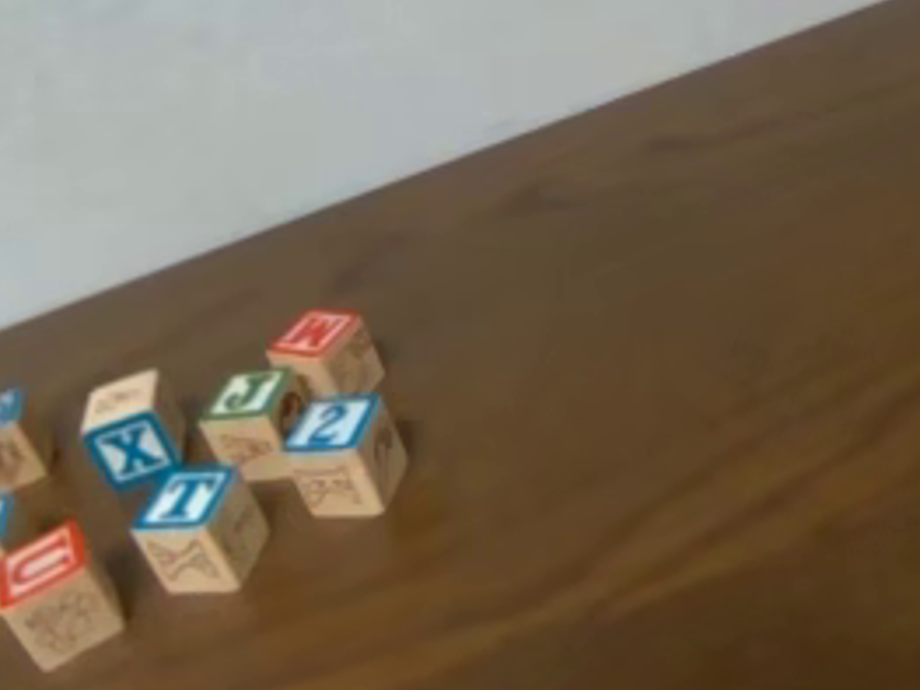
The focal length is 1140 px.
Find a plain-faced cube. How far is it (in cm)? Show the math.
Location: (57, 611)
Edge pixels: (26, 548), (83, 649)
Apparent size = √((83 - 26)² + (649 - 548)²) = 116 px
Physical size ≈ 3.8 cm
Depth = focal length · physical size / apparent size = 1140 · 3.8 / 116 = 37.3 cm
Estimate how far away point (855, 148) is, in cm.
49.6
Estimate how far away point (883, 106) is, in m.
0.519
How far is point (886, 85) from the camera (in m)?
0.534
